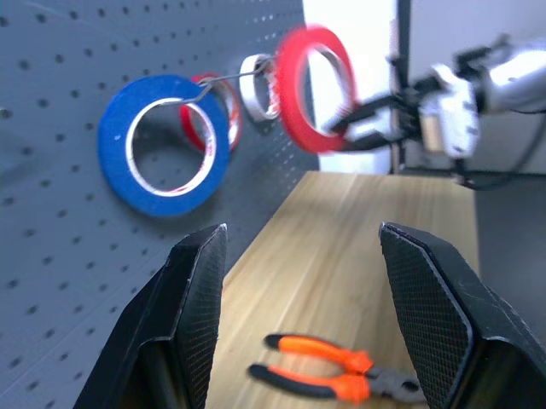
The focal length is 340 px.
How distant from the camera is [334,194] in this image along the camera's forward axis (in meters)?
0.570

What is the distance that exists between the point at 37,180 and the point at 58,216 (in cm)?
3.0

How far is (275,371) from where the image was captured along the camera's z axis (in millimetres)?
299

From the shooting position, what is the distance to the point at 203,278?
0.258 feet

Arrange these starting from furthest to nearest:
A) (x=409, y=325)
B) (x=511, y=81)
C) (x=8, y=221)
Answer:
(x=511, y=81), (x=8, y=221), (x=409, y=325)

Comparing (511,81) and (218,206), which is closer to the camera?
(511,81)

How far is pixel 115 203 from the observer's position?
11.24 inches

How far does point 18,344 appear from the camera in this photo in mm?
230

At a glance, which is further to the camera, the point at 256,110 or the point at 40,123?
the point at 256,110

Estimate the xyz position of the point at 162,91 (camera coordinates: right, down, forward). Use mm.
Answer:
(-90, -94, 274)

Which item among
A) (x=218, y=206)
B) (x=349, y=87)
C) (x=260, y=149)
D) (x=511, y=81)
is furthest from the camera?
(x=260, y=149)

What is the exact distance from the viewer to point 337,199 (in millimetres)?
555

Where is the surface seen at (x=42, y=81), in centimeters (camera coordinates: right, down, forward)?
(-15.5, -8.4, 22.3)

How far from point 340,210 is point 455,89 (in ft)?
0.868

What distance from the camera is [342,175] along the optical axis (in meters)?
0.631

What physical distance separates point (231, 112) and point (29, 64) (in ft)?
0.664

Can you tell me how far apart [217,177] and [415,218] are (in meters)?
0.297

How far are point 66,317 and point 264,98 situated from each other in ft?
1.166

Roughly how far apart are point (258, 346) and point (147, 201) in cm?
18.0

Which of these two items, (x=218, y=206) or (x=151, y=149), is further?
(x=218, y=206)

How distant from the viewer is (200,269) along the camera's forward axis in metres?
0.077

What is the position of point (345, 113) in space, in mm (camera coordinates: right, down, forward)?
(78, -98, 356)

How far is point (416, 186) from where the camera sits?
0.560m
